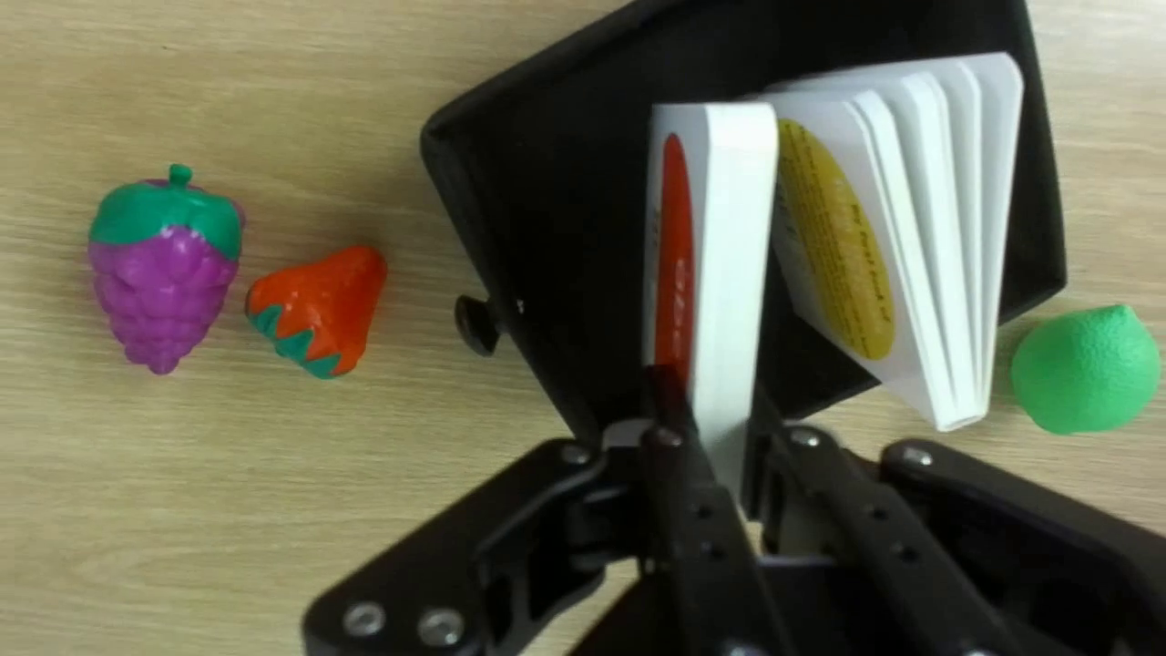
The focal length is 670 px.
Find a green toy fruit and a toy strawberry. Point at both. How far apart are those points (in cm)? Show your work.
Green toy fruit: at (1084, 369), depth ~ 26.7 cm
Toy strawberry: at (319, 311), depth ~ 23.1 cm
Difference in the image plane ~ 29.2 cm
Depth difference = 26.7 - 23.1 = 3.6 cm
Distance = sqrt(difference in the image plane**2 + depth difference**2) = sqrt(29.2**2 + 3.6**2) = 29.4 cm
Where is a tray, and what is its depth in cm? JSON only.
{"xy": [571, 219], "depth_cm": 26.3}
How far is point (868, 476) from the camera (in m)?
0.119
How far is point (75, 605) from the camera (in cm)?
31.7
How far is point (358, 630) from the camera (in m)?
0.081
